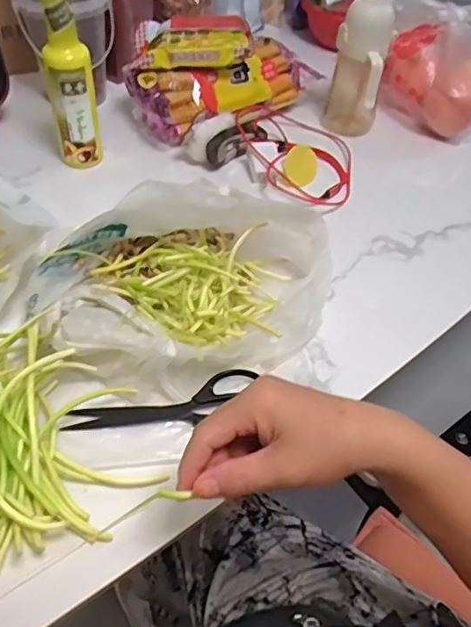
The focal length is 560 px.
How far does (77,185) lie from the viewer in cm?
72.2

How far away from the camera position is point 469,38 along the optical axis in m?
0.787

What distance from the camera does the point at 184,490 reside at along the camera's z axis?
332mm

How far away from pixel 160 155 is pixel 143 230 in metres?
0.238

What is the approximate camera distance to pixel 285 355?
0.521 m

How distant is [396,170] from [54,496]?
0.717m

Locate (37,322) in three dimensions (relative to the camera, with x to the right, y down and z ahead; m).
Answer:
(-0.168, 0.008, 0.477)

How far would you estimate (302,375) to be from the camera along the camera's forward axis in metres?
0.507

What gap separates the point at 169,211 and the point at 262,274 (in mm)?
118

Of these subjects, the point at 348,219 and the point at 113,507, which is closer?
the point at 113,507

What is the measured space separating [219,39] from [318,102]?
0.692 feet

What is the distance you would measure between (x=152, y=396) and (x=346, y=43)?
1.764ft

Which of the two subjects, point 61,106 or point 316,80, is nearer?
point 61,106

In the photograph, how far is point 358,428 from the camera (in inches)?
12.64

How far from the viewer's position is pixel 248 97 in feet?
2.569

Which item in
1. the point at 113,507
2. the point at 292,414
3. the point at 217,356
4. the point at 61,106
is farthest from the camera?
the point at 61,106

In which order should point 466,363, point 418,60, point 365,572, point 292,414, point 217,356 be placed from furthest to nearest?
point 466,363 → point 418,60 → point 365,572 → point 217,356 → point 292,414

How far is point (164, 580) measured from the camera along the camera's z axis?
756 mm

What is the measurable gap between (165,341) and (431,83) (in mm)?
580

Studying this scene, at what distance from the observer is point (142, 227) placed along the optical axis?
0.563 metres

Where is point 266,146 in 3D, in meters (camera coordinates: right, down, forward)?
(0.041, -0.218, 0.731)

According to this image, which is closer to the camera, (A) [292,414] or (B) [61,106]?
(A) [292,414]

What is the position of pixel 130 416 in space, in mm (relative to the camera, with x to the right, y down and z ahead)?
(-90, 89, 480)
